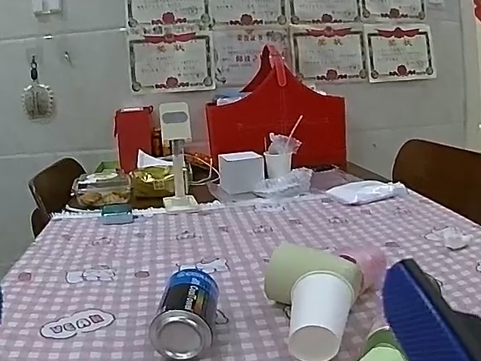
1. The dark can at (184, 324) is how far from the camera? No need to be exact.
44 centimeters
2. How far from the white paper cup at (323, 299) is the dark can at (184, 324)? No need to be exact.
14 centimeters
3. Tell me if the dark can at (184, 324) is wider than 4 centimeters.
yes
